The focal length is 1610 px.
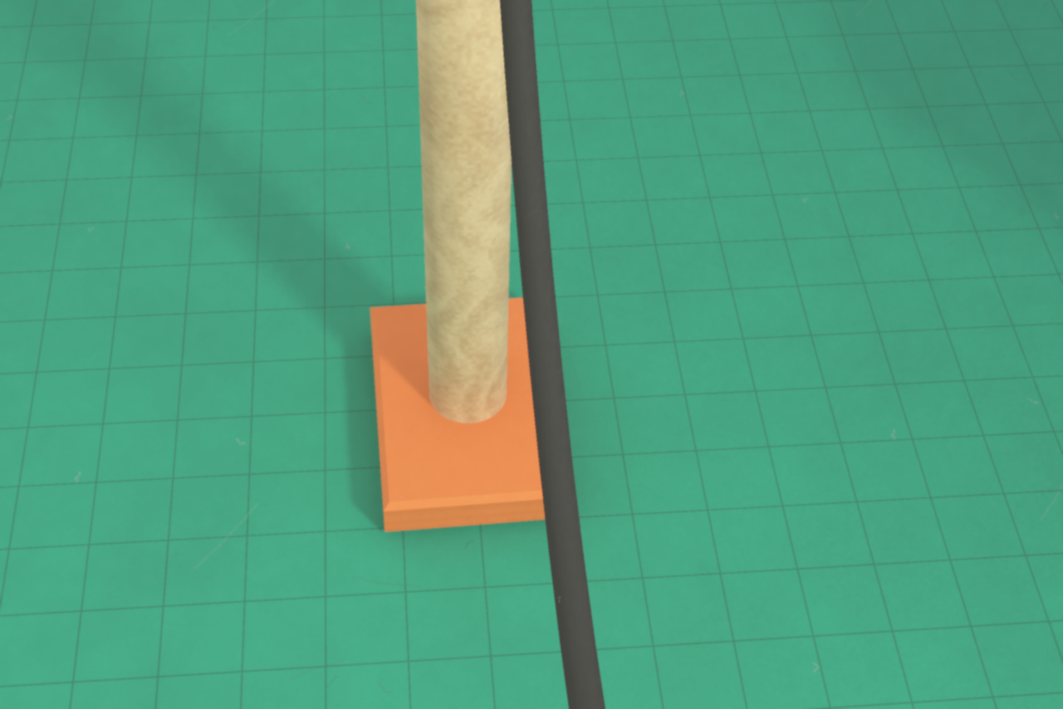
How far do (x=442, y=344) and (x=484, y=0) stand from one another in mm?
131

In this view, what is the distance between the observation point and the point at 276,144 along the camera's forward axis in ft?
2.101

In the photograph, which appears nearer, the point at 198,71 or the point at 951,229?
the point at 951,229

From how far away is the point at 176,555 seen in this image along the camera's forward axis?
50.8 cm

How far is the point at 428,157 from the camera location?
1.473 feet

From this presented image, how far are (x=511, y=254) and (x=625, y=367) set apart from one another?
0.225 ft

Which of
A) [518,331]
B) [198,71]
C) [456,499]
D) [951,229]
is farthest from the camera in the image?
[198,71]

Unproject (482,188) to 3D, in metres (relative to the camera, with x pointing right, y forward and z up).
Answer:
(-0.014, 0.452, 0.046)

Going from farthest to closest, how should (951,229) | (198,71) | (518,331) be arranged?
1. (198,71)
2. (951,229)
3. (518,331)

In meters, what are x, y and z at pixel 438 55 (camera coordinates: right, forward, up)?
(-0.024, 0.419, 0.078)

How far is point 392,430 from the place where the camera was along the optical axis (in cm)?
52.5

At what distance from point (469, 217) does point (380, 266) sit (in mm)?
142

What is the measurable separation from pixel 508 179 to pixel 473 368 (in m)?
0.073

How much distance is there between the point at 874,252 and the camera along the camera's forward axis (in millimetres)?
608

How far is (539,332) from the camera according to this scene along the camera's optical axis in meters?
0.280

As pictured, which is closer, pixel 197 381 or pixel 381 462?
pixel 381 462

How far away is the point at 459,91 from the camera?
0.425 meters

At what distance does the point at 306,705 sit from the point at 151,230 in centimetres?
21.4

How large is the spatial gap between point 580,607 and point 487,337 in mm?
244

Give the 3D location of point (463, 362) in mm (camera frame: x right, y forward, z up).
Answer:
(-21, 505, -2)

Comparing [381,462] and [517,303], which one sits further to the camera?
[517,303]

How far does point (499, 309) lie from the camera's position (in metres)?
0.495

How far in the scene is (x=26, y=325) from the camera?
57.2cm
